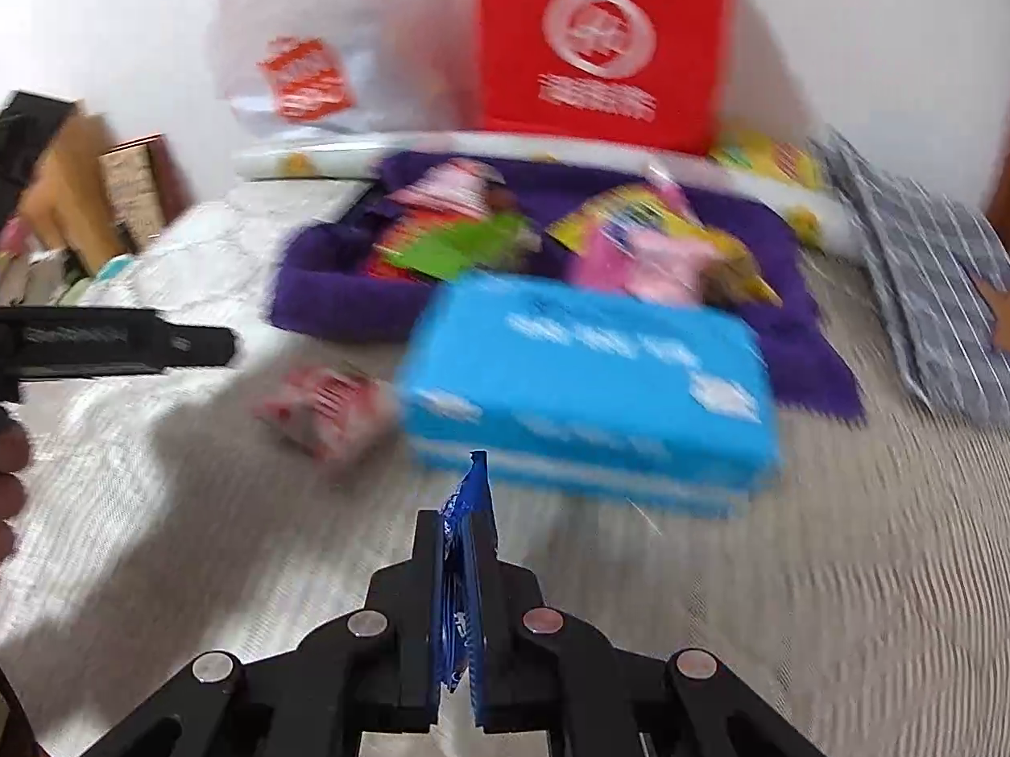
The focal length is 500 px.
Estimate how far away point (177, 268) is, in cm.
38.8
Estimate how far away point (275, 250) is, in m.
0.39
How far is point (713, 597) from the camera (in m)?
0.18
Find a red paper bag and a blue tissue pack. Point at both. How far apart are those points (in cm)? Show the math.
Red paper bag: pixel (602, 15), depth: about 31.7 cm
Blue tissue pack: pixel (579, 390), depth: about 18.9 cm
Offset across the image: about 33.7 cm
Depth offset = 31.7 - 18.9 = 12.8 cm
Total distance = sqrt(offset across the image^2 + depth offset^2) = sqrt(33.7^2 + 12.8^2) = 36.0 cm
